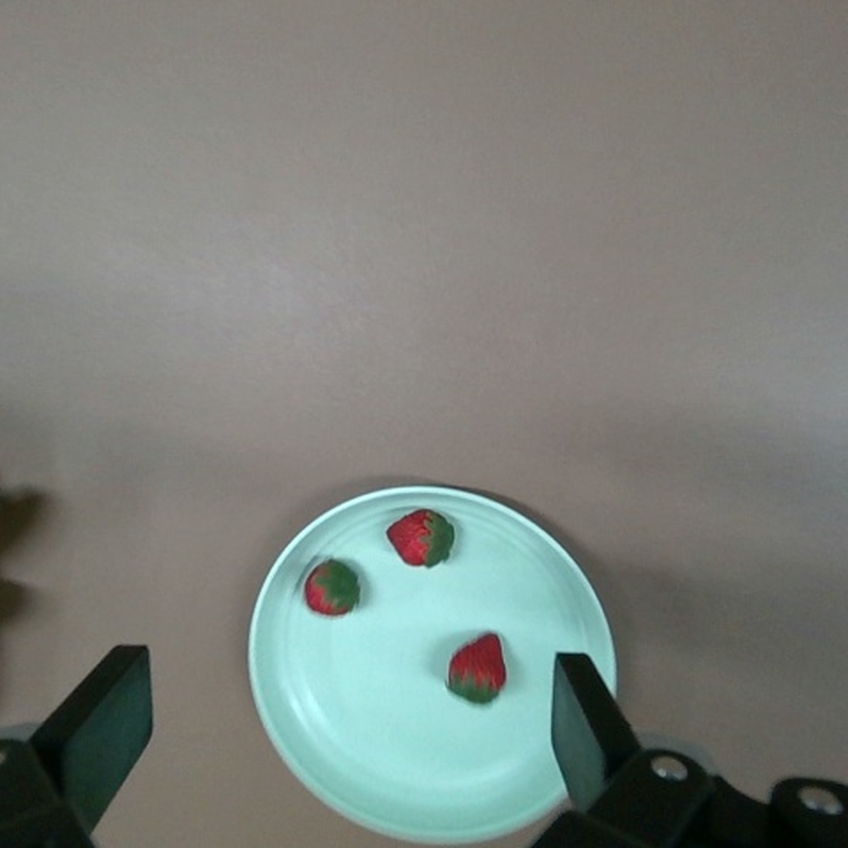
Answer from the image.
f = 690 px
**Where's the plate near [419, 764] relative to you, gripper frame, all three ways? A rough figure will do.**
0.02 metres right, 0.15 metres down, 0.22 metres forward

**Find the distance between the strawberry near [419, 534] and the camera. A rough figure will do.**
0.36 metres

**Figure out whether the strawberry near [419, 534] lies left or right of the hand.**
right

